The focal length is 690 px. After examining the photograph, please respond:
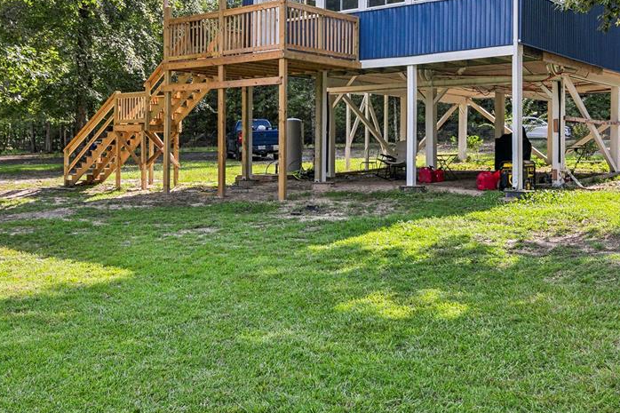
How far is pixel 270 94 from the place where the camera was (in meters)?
40.6

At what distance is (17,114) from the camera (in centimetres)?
3170

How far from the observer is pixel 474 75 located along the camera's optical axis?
1835cm

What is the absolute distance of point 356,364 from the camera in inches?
186

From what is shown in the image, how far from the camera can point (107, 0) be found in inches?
904

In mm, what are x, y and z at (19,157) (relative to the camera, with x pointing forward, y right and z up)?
(36039, -15070, 2544)

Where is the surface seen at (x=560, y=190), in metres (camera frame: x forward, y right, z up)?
(14.03, 5.11, 0.33)

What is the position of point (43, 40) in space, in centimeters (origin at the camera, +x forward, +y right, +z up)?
(2196, -851, 530)

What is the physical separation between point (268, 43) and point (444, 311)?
9189 mm

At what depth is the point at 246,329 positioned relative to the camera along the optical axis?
554 cm

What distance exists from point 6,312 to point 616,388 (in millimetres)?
4916

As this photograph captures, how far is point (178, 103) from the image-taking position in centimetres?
1650

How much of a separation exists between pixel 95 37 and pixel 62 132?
21.2 m

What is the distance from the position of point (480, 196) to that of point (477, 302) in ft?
23.5

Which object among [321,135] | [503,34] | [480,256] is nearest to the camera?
[480,256]

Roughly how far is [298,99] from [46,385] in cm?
3344

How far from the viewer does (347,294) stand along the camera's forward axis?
6590 mm

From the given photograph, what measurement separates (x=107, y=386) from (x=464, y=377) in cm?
224

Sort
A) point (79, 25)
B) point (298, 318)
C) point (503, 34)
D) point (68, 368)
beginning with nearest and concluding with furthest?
point (68, 368), point (298, 318), point (503, 34), point (79, 25)

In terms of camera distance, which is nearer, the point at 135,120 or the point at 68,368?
the point at 68,368

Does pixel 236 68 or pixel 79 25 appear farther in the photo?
pixel 79 25

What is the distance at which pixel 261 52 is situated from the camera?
13851mm
